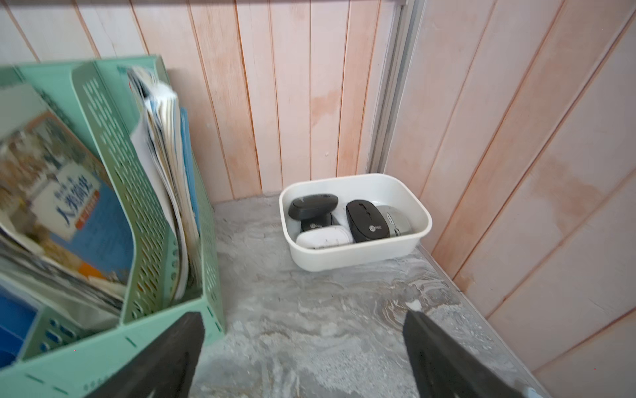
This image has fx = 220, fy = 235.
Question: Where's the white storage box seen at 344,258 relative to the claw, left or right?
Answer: Right

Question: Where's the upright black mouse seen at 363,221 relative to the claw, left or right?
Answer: Right

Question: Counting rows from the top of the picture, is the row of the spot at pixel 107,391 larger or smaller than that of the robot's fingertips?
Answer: Larger

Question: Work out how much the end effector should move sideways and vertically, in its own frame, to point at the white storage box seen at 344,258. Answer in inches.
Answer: 2.1 in to the right and 5.7 in down

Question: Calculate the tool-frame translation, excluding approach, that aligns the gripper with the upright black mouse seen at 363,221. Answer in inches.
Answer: 3.6 in to the right and 4.6 in down

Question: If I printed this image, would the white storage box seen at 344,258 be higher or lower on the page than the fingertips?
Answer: Higher

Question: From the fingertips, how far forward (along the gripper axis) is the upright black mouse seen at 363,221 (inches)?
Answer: 10.2 in

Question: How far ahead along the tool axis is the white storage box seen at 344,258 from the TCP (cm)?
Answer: 20.5 cm

